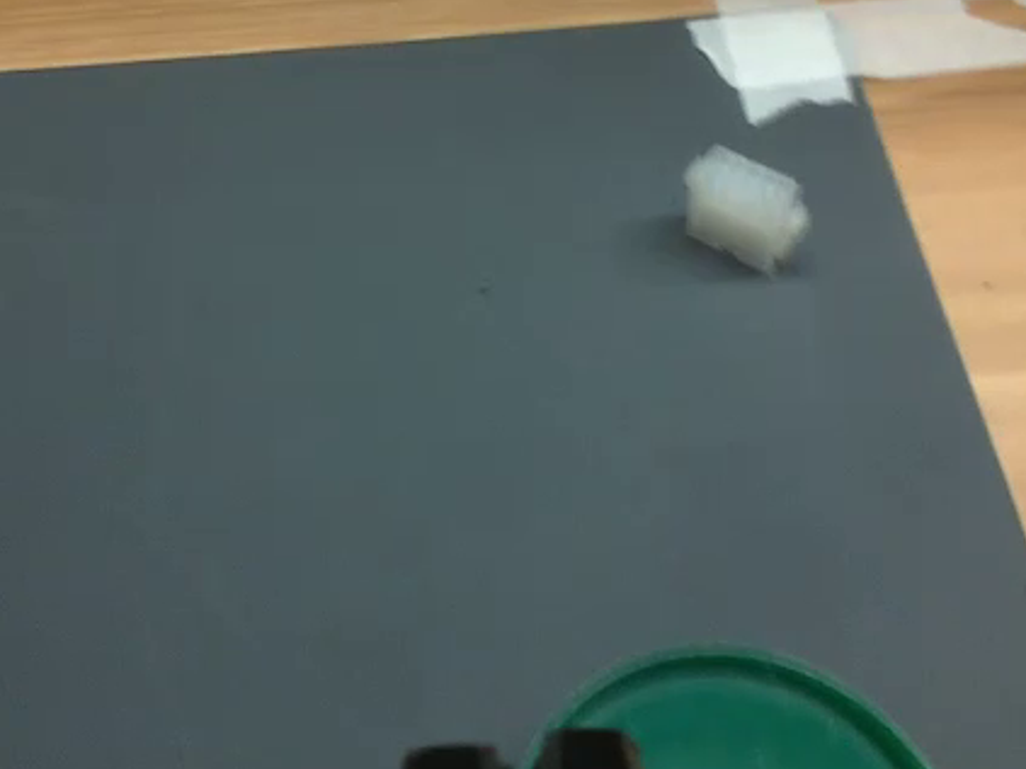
**Question:** I'm curious how wide the white terminal at (745, 209) is.
**Answer:** 0.032 m.

**Question:** Which one is farther, camera-wise: the green lid at (772, 767) or the white terminal at (745, 209)?
**Answer:** The white terminal.

